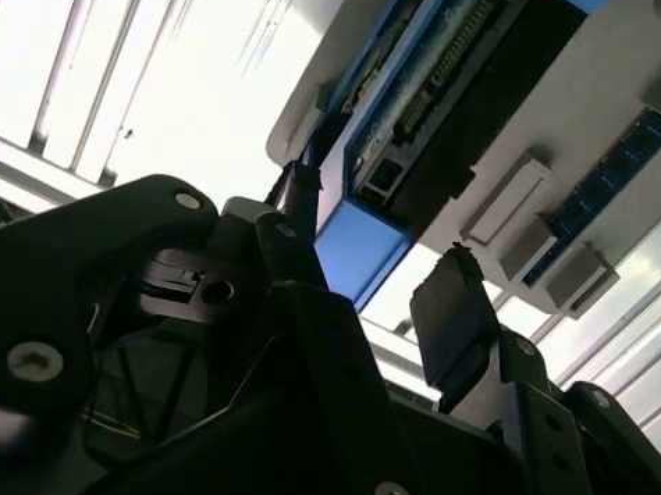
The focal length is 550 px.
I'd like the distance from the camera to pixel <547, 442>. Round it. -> roughly 9 centimeters
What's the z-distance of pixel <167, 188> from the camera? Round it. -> roughly 10 centimeters
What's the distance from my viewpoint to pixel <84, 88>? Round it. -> roughly 29 centimeters
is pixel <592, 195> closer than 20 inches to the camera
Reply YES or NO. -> YES
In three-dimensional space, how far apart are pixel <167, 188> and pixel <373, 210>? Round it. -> roughly 6 centimeters
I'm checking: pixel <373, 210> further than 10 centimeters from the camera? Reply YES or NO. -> YES
